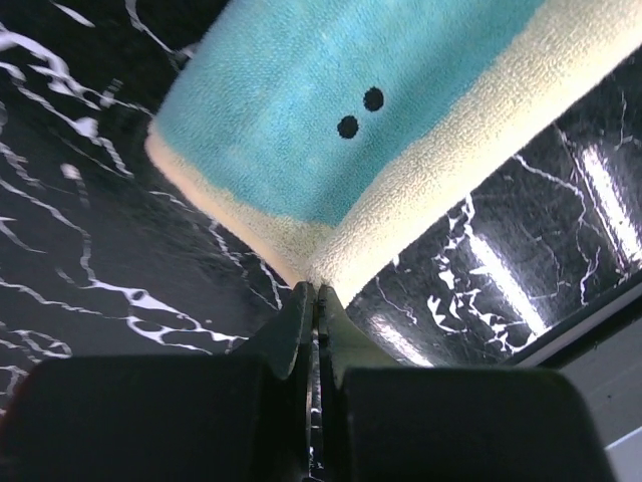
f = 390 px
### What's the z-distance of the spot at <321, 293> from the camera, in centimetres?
13.3 cm.

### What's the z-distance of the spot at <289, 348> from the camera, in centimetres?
8.5 cm.

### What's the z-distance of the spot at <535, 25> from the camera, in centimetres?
13.2 cm.

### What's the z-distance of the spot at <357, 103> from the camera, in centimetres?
14.7 cm.

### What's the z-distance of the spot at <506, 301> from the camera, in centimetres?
23.6 cm.

